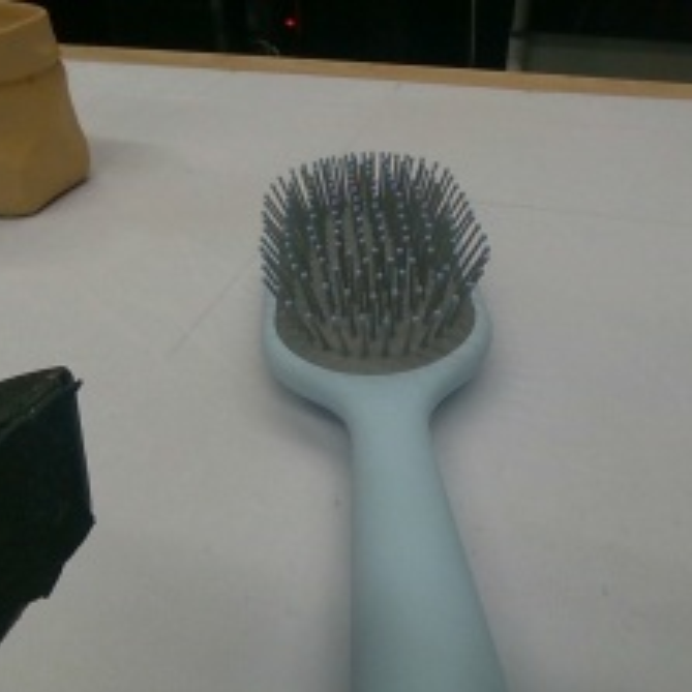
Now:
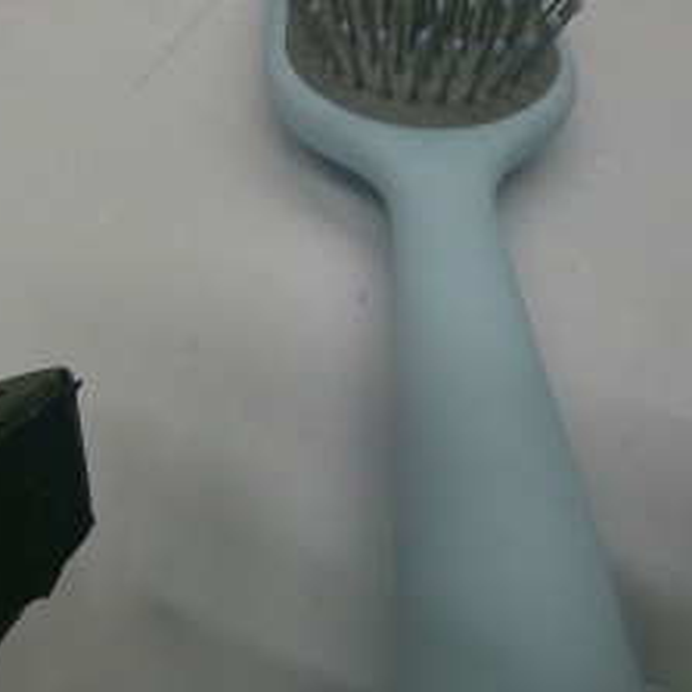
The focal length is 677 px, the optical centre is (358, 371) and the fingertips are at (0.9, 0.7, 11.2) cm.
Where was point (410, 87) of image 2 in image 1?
[362, 346]
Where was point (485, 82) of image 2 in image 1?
[416, 338]
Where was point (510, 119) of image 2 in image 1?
[438, 362]
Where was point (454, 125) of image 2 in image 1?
[395, 370]
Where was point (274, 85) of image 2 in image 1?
[267, 350]
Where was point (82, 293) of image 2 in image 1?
[123, 511]
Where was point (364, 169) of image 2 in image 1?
[332, 406]
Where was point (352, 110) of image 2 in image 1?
[321, 365]
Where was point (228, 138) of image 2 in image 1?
[235, 389]
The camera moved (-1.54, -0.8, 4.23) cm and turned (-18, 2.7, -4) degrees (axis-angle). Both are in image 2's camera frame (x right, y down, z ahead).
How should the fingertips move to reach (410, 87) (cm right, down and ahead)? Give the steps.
Match in image 1: (362, 346)
Lens distortion: small
Corrected for the turn = (362, 346) rotated by (18, -2.7, 4) degrees = (339, 122)
Shift in x = 339 - 410 = -71 px
Pixels from centre = 339 - 358 = -19 px
Depth = (focal length · move right - pixels from centre · move ahead) / shift = (677 · (-1.54) - (-19) · 4.23) / (-71) = (-1042.58 - (-80.37)) / (-71) = -962.21 / (-71) = 13.6 cm
Right of the camera = (x - centre x) · depth / focal length = (410 - 358) · 13.6 / 677 = 1.0 cm
Down from the camera = (y - centre y) · depth / focal length = (87 - 371) · 13.6 / 677 = -5.7 cm
From the fingertips = (right, down, depth) - fingertips = (1.0, -5.7, 13.6) - (0.9, 0.7, 11.2) = (0.1, -6.4, 2.4) cm
Between the fingers? no
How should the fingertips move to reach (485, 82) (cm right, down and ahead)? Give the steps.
Match in image 1: (416, 338)
Lens distortion: small
Corrected for the turn = (416, 338) rotated by (18, -2.7, 4) degrees = (397, 118)
Shift in x = 397 - 485 = -88 px
Pixels from centre = 397 - 358 = 39 px
Depth = (focal length · move right - pixels from centre · move ahead) / shift = (677 · (-1.54) - 39 · 4.23) / (-88) = (-1042.58 - 164.97) / (-88) = -1207.55 / (-88) = 13.7 cm
Right of the camera = (x - centre x) · depth / focal length = (485 - 358) · 13.7 / 677 = 2.6 cm
Down from the camera = (y - centre y) · depth / focal length = (82 - 371) · 13.7 / 677 = -5.8 cm
From the fingertips = (right, down, depth) - fingertips = (2.6, -5.8, 13.7) - (0.9, 0.7, 11.2) = (1.7, -6.5, 2.5) cm
Between the fingers? no
